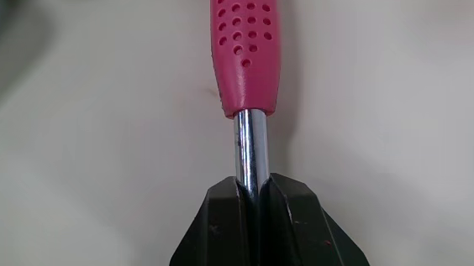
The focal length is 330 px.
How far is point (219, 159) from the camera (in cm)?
10.1
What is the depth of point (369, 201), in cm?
9.8
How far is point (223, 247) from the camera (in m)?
0.063
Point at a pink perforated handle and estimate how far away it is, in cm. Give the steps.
Location: (245, 45)
Opposite edges: (211, 38), (278, 36)
Size in pixels = sqrt((278 - 211)**2 + (38 - 36)**2) = 67 px
Actual size ~ 2.0 cm
Depth = focal length * actual size / size in pixels = 330 * 2.0 / 67 = 9.9 cm
